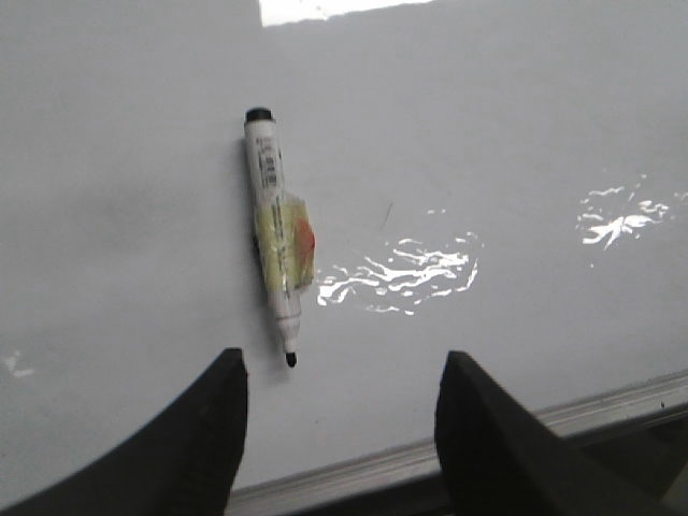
If I'm looking through this camera, how far away is the point at [120, 98]?
A. 265 millimetres B. 125 millimetres
Answer: A
Distance of the point at [91, 309] from the lens?
A. 123 millimetres B. 562 millimetres C. 263 millimetres
Answer: C
Would you say the point at [618, 347] is behind the point at [500, 492], depth-wise, from the camera's view?
A. No B. Yes
Answer: B
Measured from the camera, is the point at [599, 57] farther than the point at [51, 333]?
A. No B. Yes
Answer: B
How far into the scene is the point at [142, 475], counting from the camera?
A. 68 millimetres B. 30 millimetres C. 45 millimetres
Answer: A
